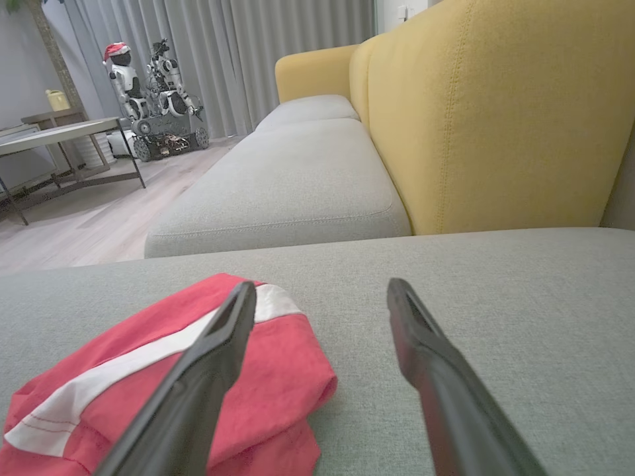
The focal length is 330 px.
I need to know which is nearer the camera, the garment at (131, 393) or the table at (59, 133). The garment.
Let me know the depth of the spot at (69, 47). In mm, please. 3209 mm.
Work out how much farther the spot at (404, 246) lies from the camera than the spot at (594, 422) does. In mm, please. 233 mm.
